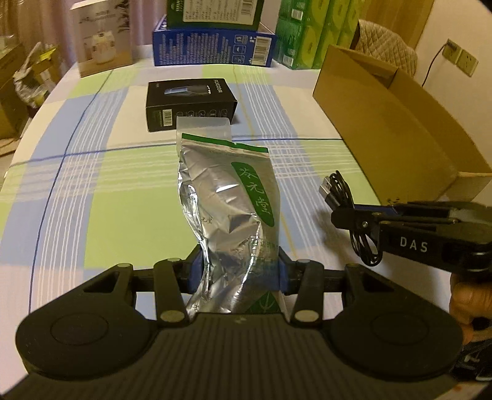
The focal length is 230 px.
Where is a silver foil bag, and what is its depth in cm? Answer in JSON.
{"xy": [228, 189], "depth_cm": 14.1}
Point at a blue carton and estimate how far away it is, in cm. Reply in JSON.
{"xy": [178, 46], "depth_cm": 41.4}
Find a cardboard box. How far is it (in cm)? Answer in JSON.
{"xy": [410, 149], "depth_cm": 22.3}
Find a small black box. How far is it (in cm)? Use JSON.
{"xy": [180, 98], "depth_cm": 29.7}
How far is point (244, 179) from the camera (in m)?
0.150
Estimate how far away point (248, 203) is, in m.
0.136
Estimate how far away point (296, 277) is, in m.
0.101
